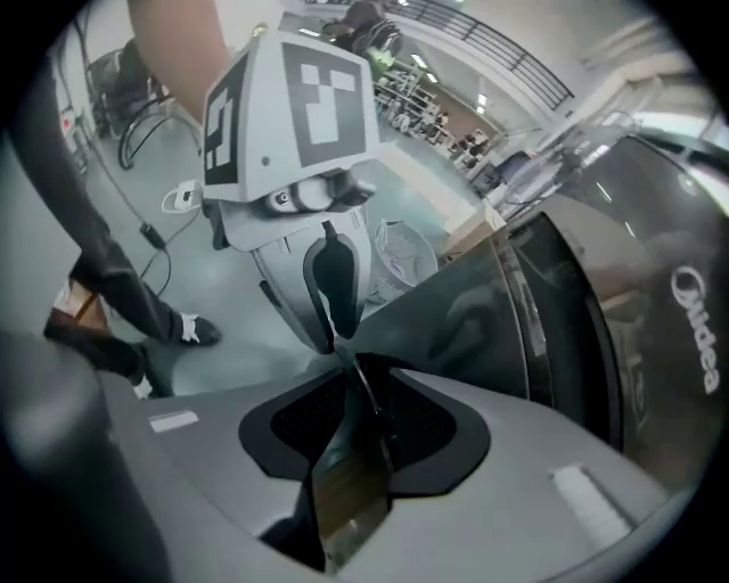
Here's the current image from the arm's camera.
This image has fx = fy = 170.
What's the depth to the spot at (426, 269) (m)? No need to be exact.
0.81 meters
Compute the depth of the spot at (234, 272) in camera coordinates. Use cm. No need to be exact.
59 centimeters
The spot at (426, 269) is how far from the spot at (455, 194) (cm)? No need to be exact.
212 centimeters
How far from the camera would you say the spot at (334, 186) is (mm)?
109 millimeters
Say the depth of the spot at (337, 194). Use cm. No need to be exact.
11 centimeters
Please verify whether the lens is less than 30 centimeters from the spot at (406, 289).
No
